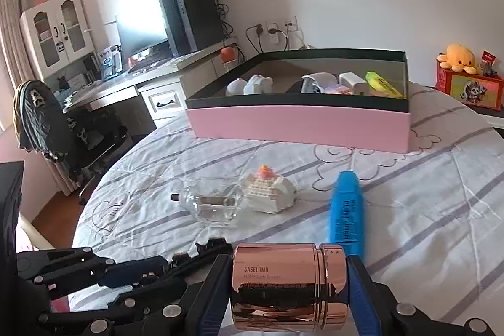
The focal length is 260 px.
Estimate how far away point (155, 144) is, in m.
0.357
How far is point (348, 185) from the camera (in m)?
0.203
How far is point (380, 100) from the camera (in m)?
0.224
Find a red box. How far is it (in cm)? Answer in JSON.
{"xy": [468, 79], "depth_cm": 86.6}
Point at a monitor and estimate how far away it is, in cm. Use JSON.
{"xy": [139, 38], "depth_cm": 128.2}
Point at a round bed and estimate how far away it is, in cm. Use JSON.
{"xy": [438, 202], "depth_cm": 18.7}
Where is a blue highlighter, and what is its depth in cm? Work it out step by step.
Position in the image: (345, 212)
Endpoints: (329, 214), (364, 214)
Span in the image = 364 − 329 = 35 px
True span ≈ 2.6 cm
Distance from the camera = focal length × true span ÷ span in the image = 260 × 2.6 ÷ 35 = 19.3 cm
